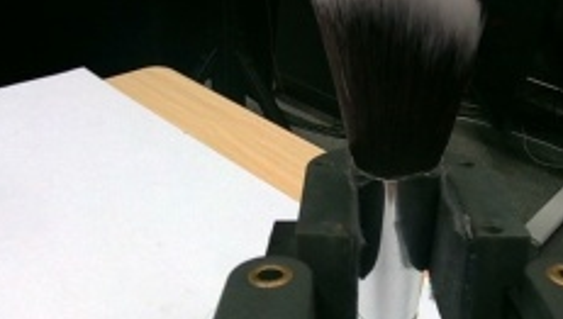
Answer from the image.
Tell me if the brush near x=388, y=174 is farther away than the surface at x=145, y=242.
No.
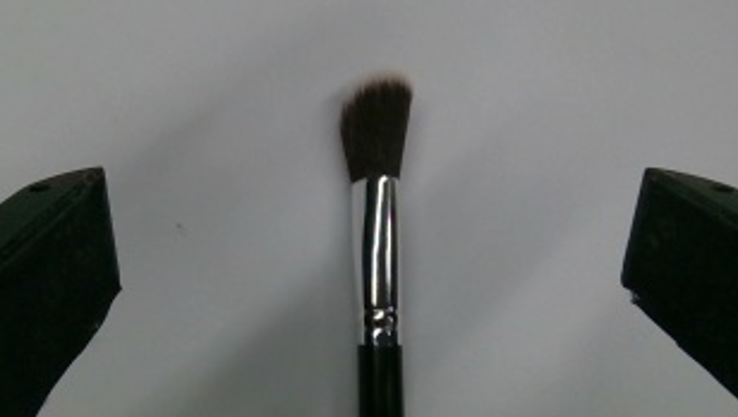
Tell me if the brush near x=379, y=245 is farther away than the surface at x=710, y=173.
No.
